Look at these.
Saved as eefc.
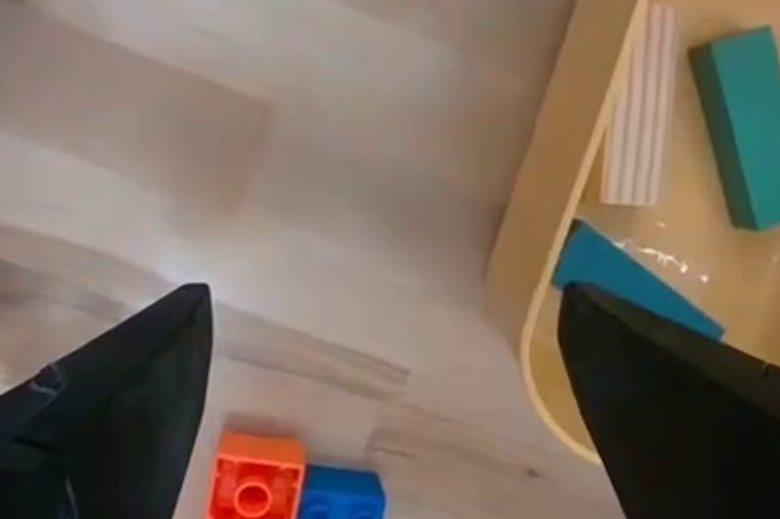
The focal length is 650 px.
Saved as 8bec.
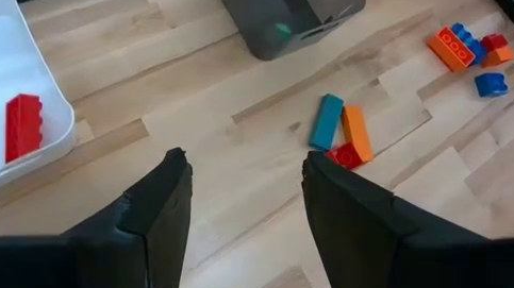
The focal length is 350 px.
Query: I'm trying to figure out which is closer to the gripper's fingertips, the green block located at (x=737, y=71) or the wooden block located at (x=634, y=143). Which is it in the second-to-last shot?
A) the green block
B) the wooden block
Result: B)
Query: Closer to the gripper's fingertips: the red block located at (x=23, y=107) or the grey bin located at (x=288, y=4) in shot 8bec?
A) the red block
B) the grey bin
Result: A)
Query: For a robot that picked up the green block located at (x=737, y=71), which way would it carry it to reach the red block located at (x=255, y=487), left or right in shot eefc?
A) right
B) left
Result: B)
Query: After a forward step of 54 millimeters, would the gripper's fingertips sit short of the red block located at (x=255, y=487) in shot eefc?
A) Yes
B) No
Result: A)
